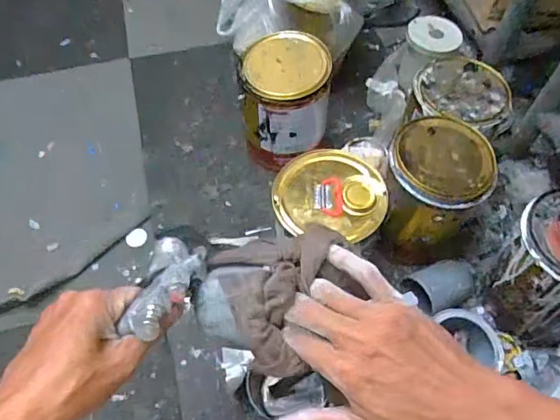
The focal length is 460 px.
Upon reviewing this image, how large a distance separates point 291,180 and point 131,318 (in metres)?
0.38

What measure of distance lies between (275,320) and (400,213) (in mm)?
520

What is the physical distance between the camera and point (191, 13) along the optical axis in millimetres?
1072

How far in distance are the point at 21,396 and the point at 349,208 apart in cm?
46.8

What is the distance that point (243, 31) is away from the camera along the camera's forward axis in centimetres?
106.2

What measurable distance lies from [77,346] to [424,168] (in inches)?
21.49

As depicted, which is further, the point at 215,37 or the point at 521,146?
the point at 215,37

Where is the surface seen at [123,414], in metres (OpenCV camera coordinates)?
(-0.237, 0.310, 0.701)

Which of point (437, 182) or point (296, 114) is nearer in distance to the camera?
point (437, 182)

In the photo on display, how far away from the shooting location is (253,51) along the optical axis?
81.5 cm

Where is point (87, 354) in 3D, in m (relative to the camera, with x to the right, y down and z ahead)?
(-0.130, 0.098, 0.313)

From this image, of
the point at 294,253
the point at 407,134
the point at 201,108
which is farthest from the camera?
the point at 201,108

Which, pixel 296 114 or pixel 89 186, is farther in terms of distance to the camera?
pixel 89 186

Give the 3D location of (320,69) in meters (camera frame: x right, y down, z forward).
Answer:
(0.067, -0.236, 0.780)

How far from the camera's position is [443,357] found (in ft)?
1.00

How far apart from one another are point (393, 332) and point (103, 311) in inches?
8.07

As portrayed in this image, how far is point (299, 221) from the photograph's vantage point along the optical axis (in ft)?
2.15

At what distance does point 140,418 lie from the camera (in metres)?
0.70

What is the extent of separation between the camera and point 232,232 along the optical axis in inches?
34.10

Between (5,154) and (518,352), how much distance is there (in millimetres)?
1020

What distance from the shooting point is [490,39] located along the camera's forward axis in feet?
3.06

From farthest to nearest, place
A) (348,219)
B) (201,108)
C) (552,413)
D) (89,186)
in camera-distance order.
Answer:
1. (201,108)
2. (89,186)
3. (348,219)
4. (552,413)

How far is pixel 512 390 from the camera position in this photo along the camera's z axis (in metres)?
0.29
